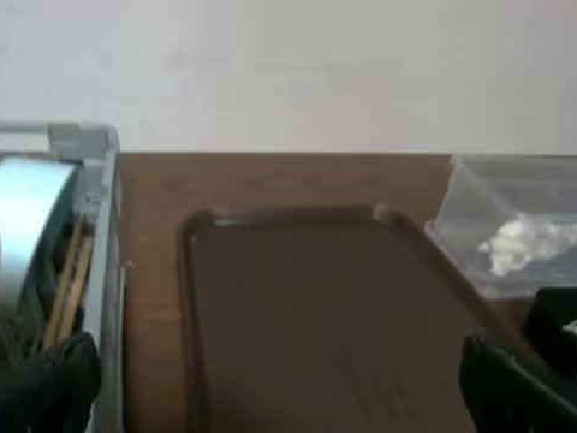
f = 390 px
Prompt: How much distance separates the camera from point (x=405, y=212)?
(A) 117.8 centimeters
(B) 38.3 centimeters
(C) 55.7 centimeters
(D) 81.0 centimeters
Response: (C) 55.7 centimeters

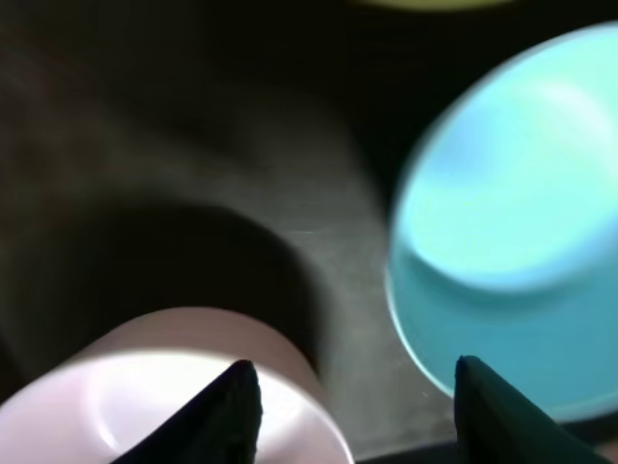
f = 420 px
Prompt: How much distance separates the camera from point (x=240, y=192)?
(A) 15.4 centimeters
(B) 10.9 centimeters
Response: (A) 15.4 centimeters

